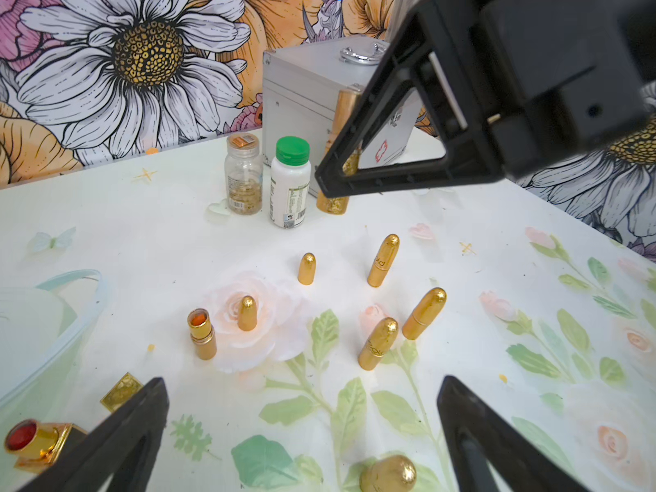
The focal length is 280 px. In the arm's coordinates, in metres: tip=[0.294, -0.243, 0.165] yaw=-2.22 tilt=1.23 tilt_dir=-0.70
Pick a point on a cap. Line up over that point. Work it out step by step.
Cap: pixel (291, 146)
Where the gripper would land: (280, 464)
Offset right in the image ~ -0.009 m (measured parallel to the ground, though from here the point appears right of the landing spot)
Offset up in the image ~ 0.268 m
Image right, in the arm's axes = (cos(yaw), sin(yaw)) = (cos(-2.22), sin(-2.22)) = (-0.605, -0.797)
Image up, in the arm's axes = (-sin(yaw), cos(yaw)) = (0.797, -0.605)
Move = offset right * image right + offset up * image up = -0.009 * (-0.605, -0.797) + 0.268 * (0.797, -0.605) = (0.219, -0.155) m
New position = tip + move = (0.294, -0.243) + (0.219, -0.155) = (0.513, -0.398) m
Distance to move = sqrt(0.219**2 + (-0.155)**2) = 0.268 m
Lined up before moving (within 0.02 m)? 0.268 >= 0.02, so no
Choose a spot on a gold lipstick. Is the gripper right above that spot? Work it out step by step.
Gold lipstick: pixel (428, 308)
Where the gripper would land: (280, 464)
Offset right in the image ~ 0.131 m
Offset up in the image ~ 0.106 m
Image right, in the arm's axes = (cos(yaw), sin(yaw)) = (cos(-2.22), sin(-2.22)) = (-0.605, -0.797)
Image up, in the arm's axes = (-sin(yaw), cos(yaw)) = (0.797, -0.605)
Move = offset right * image right + offset up * image up = 0.131 * (-0.605, -0.797) + 0.106 * (0.797, -0.605) = (0.005, -0.169) m
New position = tip + move = (0.294, -0.243) + (0.005, -0.169) = (0.299, -0.412) m
Distance to move = sqrt(0.005**2 + (-0.169)**2) = 0.169 m
Lined up (within 0.02 m)? 0.169 >= 0.02, so no
